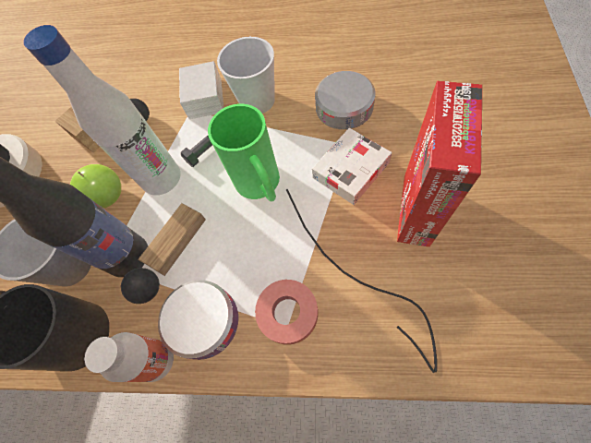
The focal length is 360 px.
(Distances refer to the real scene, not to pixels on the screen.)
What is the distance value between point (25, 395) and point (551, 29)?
1.83 meters

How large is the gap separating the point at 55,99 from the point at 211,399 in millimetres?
1044

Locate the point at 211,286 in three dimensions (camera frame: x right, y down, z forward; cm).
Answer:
(-9.6, 7.4, 40.3)

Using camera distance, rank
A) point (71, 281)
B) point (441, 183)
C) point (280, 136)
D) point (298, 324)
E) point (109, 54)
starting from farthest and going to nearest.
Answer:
point (109, 54)
point (280, 136)
point (71, 281)
point (298, 324)
point (441, 183)

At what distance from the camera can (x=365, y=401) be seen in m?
1.18

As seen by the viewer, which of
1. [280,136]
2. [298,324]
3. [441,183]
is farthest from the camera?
[280,136]

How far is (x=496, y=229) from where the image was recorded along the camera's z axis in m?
0.43

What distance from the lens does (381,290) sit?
41.4 cm

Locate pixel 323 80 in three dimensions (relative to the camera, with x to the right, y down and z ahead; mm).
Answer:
(41, -203, 512)

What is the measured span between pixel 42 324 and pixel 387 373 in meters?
0.40

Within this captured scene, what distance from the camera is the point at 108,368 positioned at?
0.31 metres

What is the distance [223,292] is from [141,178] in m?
0.19

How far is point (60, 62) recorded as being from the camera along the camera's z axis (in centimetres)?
31.5

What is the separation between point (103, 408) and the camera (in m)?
1.26

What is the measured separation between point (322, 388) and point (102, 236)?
0.28m

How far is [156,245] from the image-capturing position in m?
0.45

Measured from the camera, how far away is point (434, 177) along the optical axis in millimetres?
297

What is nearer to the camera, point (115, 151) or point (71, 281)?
point (115, 151)

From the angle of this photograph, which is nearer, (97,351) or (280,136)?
(97,351)

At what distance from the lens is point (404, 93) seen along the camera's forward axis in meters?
0.53

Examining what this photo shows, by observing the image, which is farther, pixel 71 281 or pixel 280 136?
pixel 280 136

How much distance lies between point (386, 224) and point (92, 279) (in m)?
0.38

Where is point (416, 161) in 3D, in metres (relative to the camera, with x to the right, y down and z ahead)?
(0.126, -0.062, 0.369)
